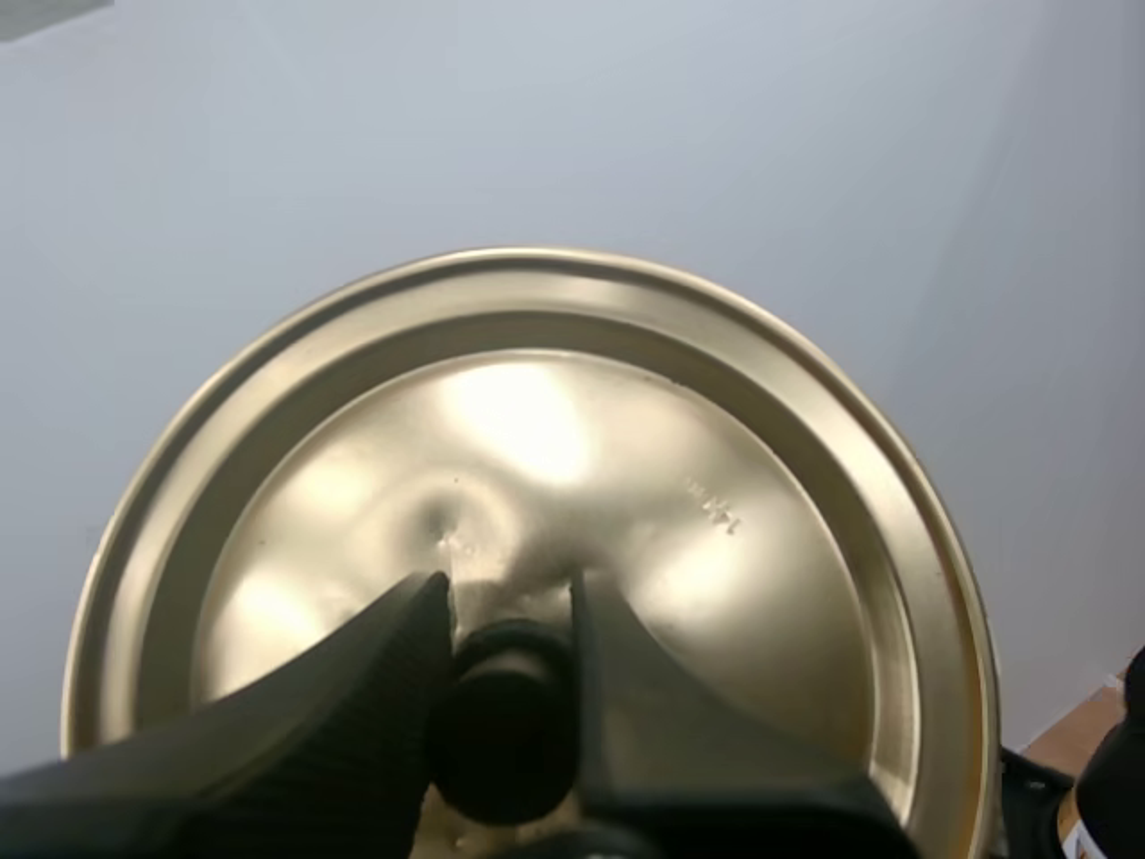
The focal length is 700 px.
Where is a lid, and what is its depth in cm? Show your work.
Location: (514, 419)
Opposite edges: (136, 478), (972, 580)
Span in pixels = sqrt((972 - 136)^2 + (580 - 478)^2) = 842 px
Actual span ≈ 16.5 cm
Depth = focal length * actual span / span in pixels = 700 * 16.5 / 842 = 13.7 cm
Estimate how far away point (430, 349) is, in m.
0.145
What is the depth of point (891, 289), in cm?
51.2
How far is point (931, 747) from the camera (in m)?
0.129
